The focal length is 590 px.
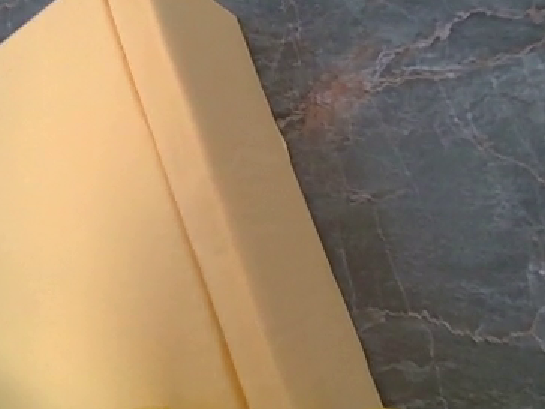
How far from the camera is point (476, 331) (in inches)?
4.35

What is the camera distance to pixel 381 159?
0.12 m

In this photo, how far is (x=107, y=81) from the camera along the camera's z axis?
0.314 ft

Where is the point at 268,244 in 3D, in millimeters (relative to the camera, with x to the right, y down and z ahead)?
(-1, 7, 98)

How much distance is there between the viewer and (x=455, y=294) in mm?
112

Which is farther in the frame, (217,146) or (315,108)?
(315,108)

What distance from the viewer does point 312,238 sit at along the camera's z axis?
120 mm

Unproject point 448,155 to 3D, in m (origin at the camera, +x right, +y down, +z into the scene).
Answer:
(0.034, -0.009, 0.113)

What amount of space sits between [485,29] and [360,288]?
0.182 ft

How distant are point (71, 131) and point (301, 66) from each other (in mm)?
52

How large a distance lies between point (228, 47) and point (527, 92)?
0.190 ft

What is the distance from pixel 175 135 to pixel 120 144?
0.01 m

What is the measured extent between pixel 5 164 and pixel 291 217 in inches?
2.13

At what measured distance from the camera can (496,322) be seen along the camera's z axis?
109mm

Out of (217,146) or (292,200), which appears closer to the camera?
(217,146)

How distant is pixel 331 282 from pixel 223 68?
0.05 metres

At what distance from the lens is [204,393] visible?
89 mm

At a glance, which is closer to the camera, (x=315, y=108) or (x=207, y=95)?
(x=207, y=95)

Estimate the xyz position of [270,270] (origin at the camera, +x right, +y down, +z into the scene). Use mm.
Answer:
(0, 11, 94)

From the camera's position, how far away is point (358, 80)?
0.12 metres

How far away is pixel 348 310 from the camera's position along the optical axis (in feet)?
0.40
